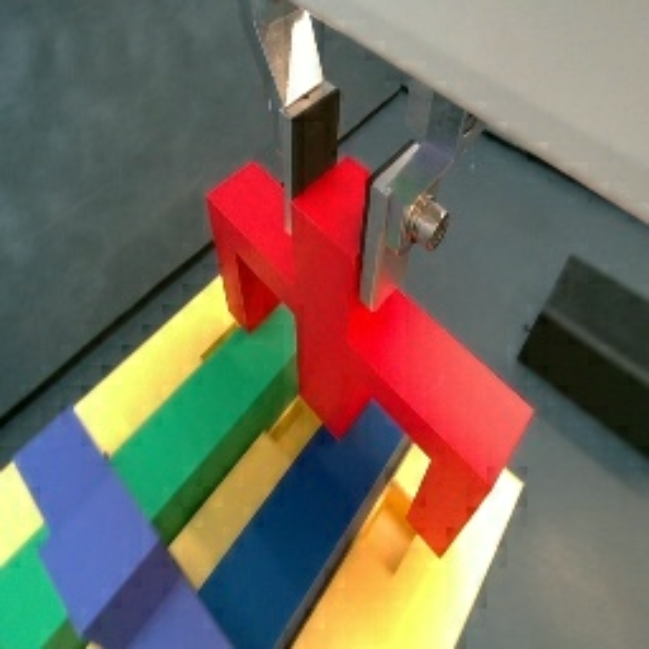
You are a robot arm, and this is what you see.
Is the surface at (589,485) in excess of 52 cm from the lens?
no
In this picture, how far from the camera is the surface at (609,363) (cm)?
28.1 cm
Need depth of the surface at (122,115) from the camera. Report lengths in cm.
34.8 cm
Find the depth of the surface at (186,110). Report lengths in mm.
380 mm
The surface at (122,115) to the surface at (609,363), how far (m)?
0.419 m
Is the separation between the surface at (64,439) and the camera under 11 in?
yes
